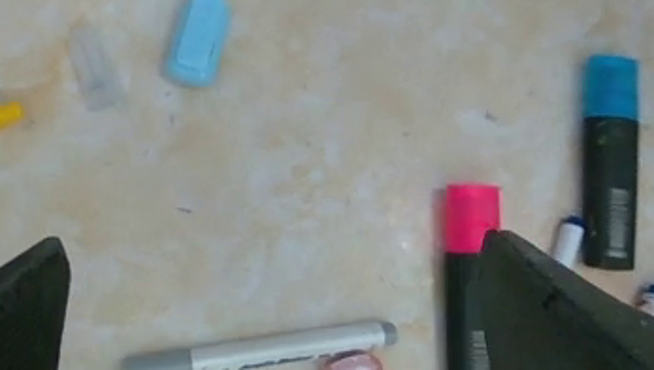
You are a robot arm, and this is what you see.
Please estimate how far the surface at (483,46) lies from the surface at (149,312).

~211 mm

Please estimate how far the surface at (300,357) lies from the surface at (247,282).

~42 mm

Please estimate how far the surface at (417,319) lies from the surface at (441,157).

~79 mm

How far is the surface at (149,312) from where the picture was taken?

~365 mm

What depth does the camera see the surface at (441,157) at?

~402 mm

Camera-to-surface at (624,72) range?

~409 mm

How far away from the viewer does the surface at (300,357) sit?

~364 mm

